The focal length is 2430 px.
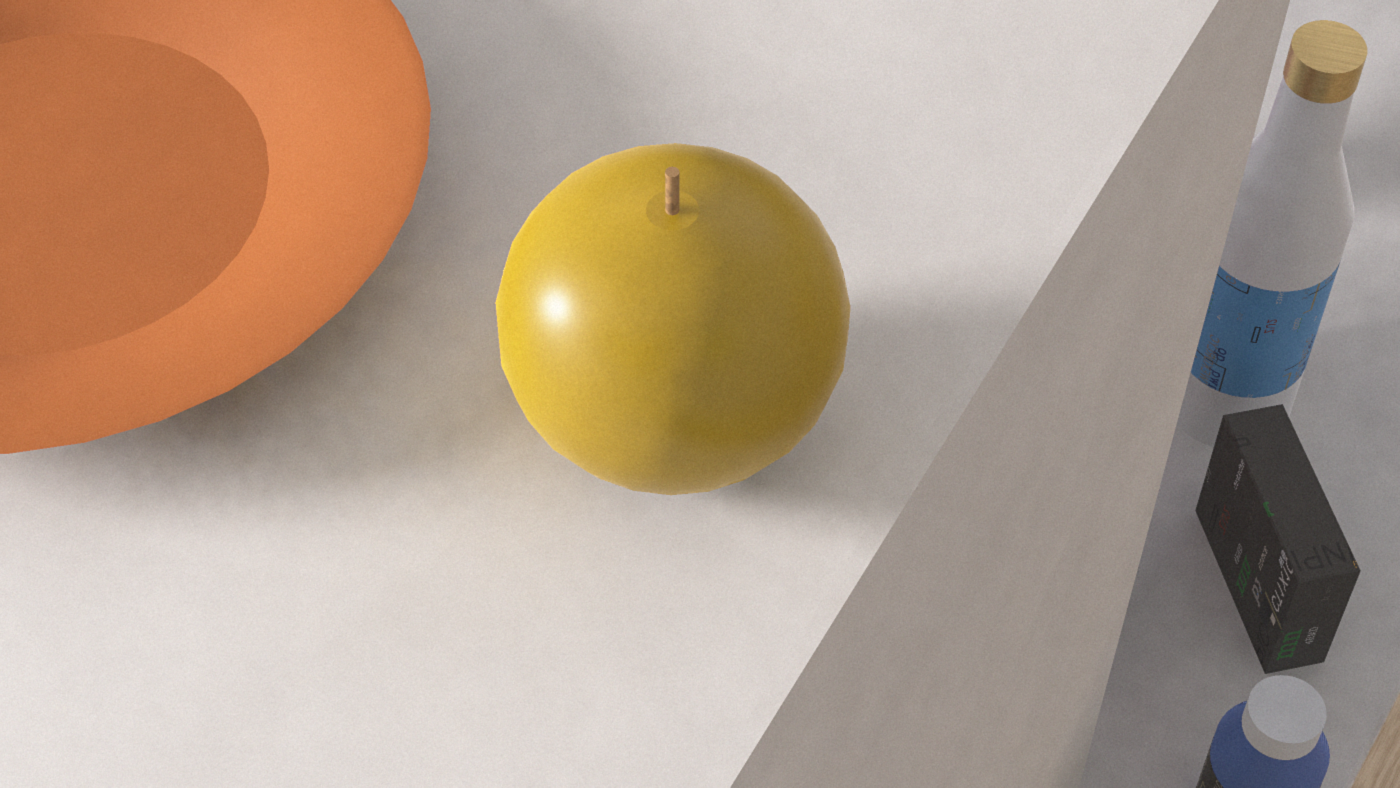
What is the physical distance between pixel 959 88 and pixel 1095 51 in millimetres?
34

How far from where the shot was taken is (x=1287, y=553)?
1.01 metres

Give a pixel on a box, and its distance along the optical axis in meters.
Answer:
(1276, 539), 1.016 meters

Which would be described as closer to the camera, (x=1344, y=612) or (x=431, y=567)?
(x=431, y=567)

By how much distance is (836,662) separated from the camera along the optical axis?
0.48m

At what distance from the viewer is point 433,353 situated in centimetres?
49.9

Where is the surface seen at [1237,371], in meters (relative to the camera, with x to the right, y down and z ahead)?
(0.240, -0.010, 1.088)

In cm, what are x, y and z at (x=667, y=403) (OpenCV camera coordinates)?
(-0.6, 0.2, 43.5)

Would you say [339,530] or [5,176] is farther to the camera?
[5,176]

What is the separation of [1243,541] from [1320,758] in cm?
13.4

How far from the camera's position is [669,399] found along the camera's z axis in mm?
434

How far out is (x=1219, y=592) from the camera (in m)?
1.08

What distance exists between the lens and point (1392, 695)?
105.4cm

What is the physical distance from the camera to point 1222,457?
1063 millimetres

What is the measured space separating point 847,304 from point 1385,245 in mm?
816

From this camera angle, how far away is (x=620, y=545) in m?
0.47

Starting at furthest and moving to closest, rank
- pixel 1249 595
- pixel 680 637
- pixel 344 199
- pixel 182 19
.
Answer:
1. pixel 1249 595
2. pixel 182 19
3. pixel 344 199
4. pixel 680 637

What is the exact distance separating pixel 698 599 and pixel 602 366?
0.180ft
